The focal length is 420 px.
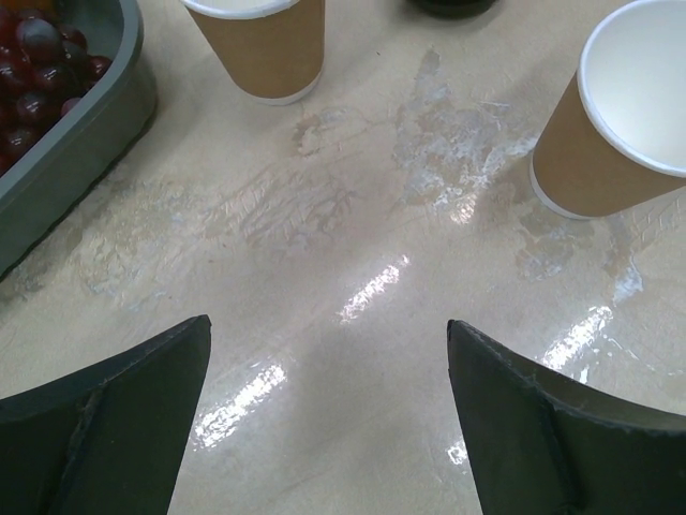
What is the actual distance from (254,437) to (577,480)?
0.201 meters

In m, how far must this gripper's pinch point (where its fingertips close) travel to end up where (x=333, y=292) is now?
0.104

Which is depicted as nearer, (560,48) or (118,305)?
(118,305)

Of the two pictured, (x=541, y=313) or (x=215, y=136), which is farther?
(x=215, y=136)

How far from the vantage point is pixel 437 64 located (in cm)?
28.7

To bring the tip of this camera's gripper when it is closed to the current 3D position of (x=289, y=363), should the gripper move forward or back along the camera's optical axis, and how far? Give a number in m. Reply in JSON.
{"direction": "forward", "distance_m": 0.095}

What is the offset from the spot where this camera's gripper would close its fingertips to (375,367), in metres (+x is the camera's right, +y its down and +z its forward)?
(0.023, 0.037, 0.092)

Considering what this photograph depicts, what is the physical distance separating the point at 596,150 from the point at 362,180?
0.434ft

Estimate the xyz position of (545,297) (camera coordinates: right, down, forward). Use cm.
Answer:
(11.6, 2.2, 24.6)

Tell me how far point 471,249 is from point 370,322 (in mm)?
76

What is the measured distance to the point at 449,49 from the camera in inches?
11.42

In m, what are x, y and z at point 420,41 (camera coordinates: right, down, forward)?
(0.050, -0.155, 0.292)

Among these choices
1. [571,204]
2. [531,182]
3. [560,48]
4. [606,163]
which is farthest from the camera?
[560,48]

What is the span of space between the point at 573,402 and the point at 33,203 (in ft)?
0.897

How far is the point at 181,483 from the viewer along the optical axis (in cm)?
22.9

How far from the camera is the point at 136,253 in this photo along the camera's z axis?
26.2 centimetres

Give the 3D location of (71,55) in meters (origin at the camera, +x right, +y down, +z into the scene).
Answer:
(-0.166, -0.122, 0.246)

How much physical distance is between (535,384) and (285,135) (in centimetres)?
23.5

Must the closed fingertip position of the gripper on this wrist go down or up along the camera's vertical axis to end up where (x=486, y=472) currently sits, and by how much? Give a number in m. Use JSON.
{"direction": "down", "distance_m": 0.030}

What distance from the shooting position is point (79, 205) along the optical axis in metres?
0.271

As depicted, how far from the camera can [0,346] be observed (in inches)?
9.87

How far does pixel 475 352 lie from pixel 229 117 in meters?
0.238

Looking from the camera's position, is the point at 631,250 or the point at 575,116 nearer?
the point at 575,116

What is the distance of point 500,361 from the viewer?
102 millimetres

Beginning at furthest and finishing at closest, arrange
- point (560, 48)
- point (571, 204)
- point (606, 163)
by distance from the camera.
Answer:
point (560, 48) > point (571, 204) > point (606, 163)

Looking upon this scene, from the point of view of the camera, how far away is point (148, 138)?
0.281 meters

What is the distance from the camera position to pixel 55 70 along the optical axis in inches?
9.23
